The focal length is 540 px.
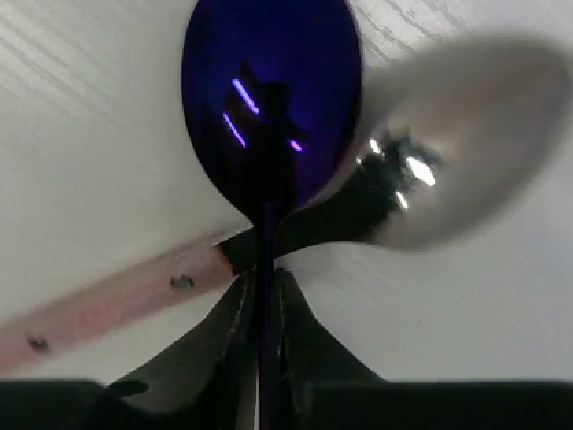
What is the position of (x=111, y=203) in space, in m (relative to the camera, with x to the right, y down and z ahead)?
(-0.046, -0.003, 0.141)

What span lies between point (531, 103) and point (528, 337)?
0.074 meters

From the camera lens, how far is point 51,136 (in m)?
0.133

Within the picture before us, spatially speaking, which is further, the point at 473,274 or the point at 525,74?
the point at 473,274

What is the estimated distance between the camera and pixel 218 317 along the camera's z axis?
0.354 feet

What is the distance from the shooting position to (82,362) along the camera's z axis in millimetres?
164

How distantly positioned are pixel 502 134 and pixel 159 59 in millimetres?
85

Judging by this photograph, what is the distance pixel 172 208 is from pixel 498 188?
0.279 feet

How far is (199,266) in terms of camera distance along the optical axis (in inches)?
5.87

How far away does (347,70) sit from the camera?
118mm

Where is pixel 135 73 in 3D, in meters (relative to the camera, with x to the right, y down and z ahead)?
(-0.035, -0.033, 0.126)

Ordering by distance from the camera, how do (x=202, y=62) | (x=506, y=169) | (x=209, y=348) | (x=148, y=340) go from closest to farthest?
1. (x=209, y=348)
2. (x=202, y=62)
3. (x=506, y=169)
4. (x=148, y=340)

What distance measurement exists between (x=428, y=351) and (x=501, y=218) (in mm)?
48

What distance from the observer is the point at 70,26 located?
0.121 m

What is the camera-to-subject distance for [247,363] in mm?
93

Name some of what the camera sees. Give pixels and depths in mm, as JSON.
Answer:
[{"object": "blue-purple spoon", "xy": [272, 71], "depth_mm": 113}, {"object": "pink handle", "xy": [92, 315], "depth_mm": 157}, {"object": "silver spoon", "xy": [469, 140], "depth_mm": 134}]

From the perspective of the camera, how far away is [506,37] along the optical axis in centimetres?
12.4

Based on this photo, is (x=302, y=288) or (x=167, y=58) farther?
(x=302, y=288)
